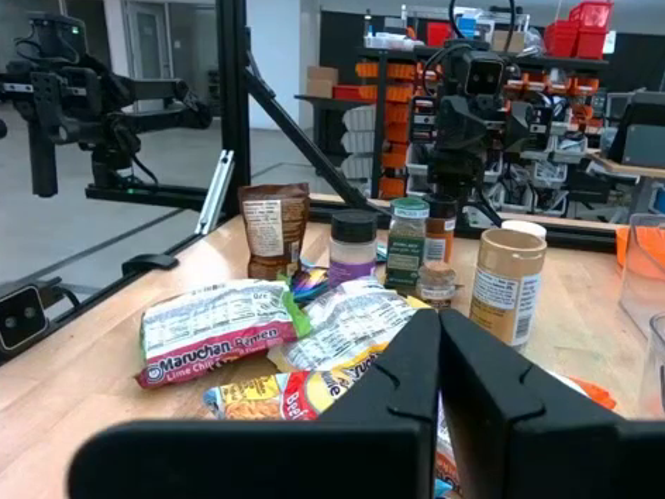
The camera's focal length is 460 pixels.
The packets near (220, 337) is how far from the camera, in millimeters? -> I'd say 354 millimeters.
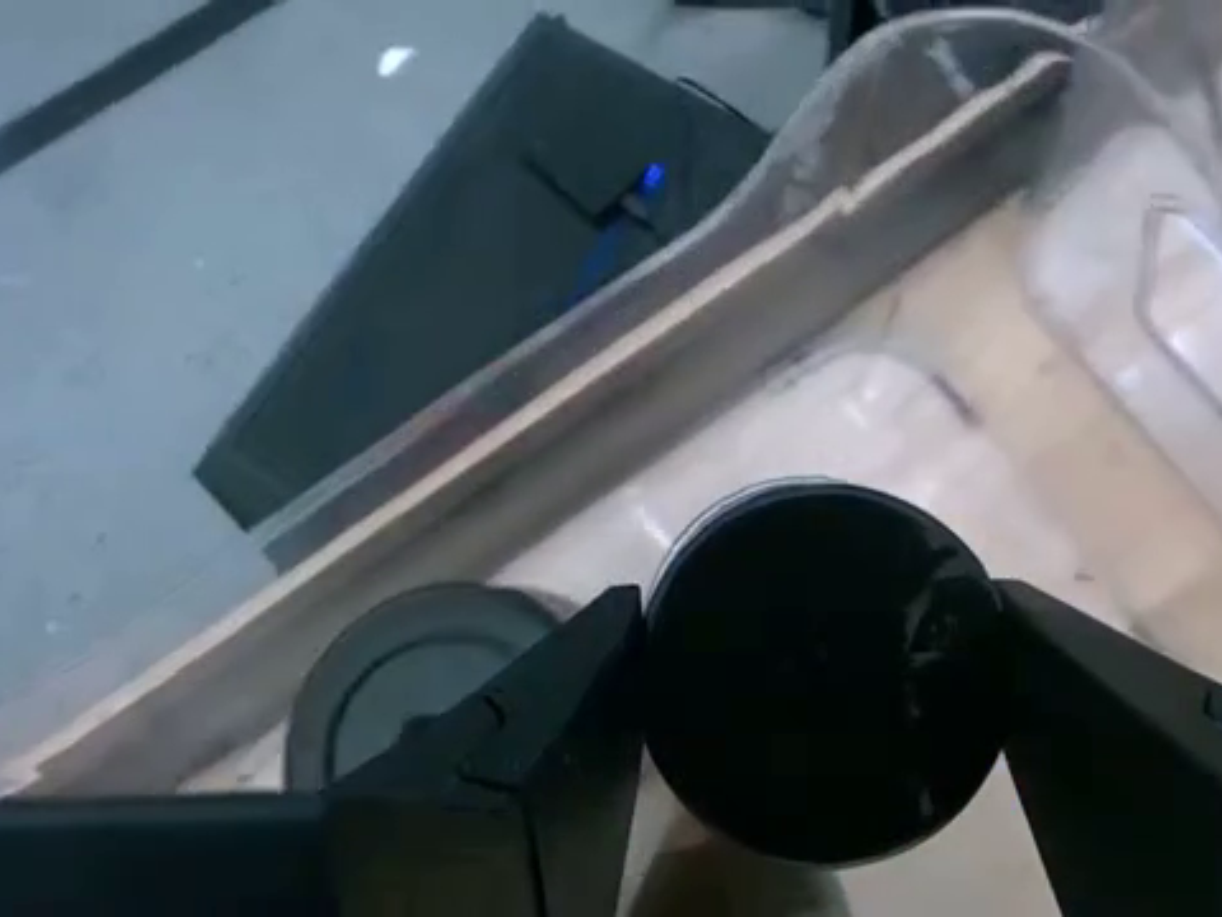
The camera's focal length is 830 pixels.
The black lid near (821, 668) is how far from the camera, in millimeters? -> I'd say 93 millimeters.
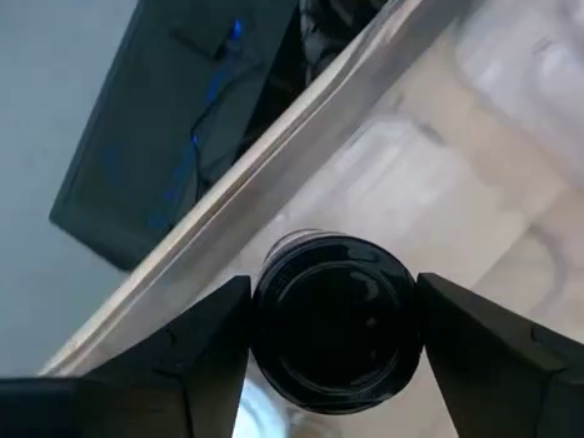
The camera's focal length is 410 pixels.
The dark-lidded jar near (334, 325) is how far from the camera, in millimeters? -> I'd say 99 millimeters.
